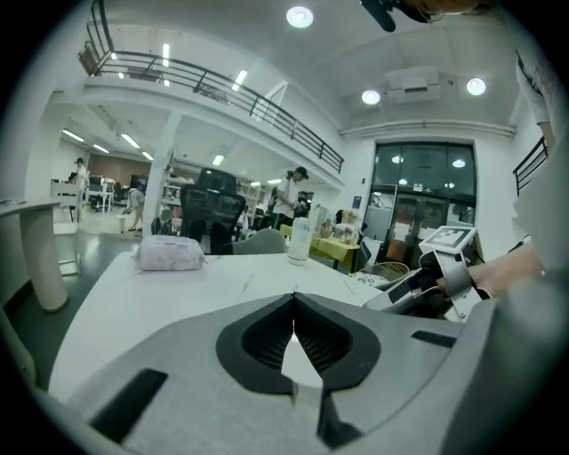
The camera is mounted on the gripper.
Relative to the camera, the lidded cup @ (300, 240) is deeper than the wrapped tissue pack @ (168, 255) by 0.25 metres.
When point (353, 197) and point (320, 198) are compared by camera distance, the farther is point (320, 198).
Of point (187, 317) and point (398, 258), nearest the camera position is point (187, 317).
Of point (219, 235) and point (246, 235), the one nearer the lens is point (219, 235).
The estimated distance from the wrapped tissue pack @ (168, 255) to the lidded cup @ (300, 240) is 0.41 metres.
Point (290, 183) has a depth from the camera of 2.18 metres.
